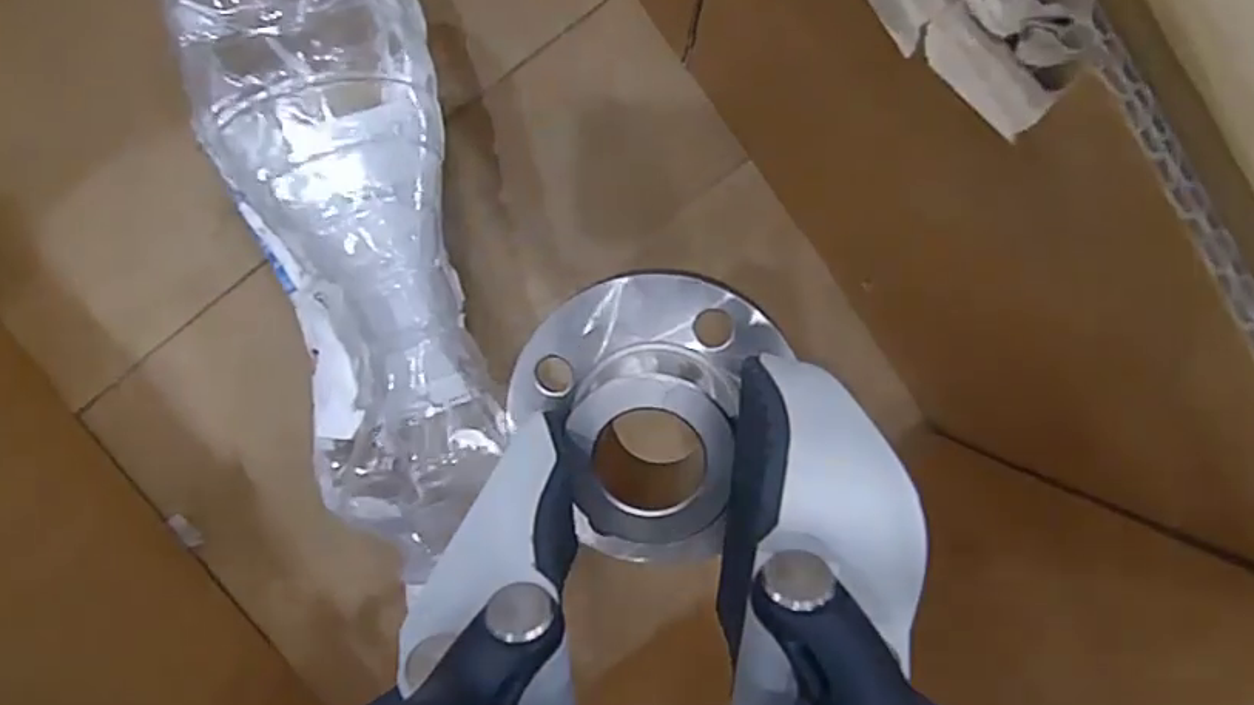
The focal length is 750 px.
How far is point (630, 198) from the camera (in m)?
0.23
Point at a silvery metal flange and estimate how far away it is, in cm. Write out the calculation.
Location: (657, 346)
Endpoints: (586, 541), (684, 275)
Apparent size = √((684 - 586)² + (541 - 275)²) = 283 px
Real size ≈ 4.6 cm
Depth = focal length × real size / apparent size = 750 × 4.6 / 283 = 12.2 cm
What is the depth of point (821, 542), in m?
0.09
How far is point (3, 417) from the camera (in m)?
0.20
